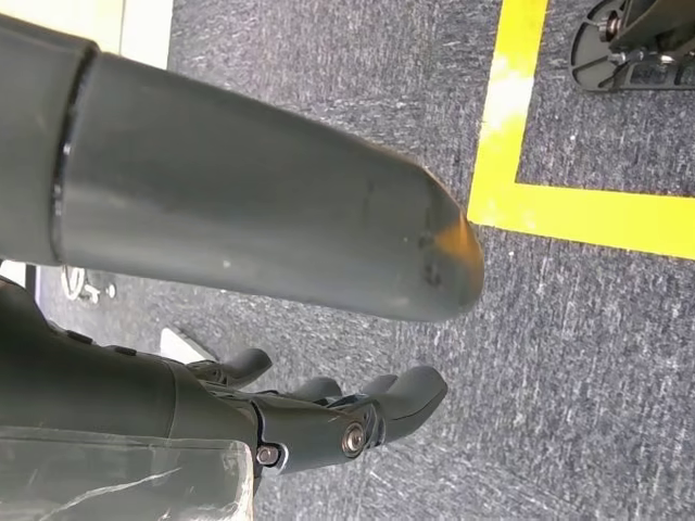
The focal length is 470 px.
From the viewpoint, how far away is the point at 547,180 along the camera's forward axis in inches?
21.49

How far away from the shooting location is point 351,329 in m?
0.757

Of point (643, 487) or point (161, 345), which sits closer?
point (643, 487)

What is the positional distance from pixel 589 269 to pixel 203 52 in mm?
941

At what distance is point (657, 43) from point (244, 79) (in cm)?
73.5

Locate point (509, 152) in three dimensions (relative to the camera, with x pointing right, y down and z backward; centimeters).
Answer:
(19.4, -13.0, -57.6)

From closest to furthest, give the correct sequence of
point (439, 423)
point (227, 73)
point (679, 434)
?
1. point (679, 434)
2. point (439, 423)
3. point (227, 73)

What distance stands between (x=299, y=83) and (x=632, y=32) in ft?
1.831

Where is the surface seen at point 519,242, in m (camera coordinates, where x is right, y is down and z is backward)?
(0.204, -0.021, -0.570)

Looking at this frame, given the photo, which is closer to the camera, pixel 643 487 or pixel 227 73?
pixel 643 487

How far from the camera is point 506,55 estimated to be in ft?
1.890

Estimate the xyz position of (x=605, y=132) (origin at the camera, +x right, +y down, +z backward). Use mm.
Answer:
(269, -133, -505)

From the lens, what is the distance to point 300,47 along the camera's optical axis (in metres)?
0.832

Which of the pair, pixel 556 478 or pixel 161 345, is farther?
pixel 161 345

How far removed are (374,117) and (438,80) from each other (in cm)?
11.6

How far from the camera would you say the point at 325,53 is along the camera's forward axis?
0.789 meters

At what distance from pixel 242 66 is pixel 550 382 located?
81.4 centimetres

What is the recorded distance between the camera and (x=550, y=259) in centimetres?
54.6

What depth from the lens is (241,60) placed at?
0.957 meters

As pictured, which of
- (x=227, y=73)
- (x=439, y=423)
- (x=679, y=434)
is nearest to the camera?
(x=679, y=434)

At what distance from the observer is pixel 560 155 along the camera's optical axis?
1.758ft

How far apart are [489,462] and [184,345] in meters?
0.754

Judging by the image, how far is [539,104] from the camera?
55.0 cm
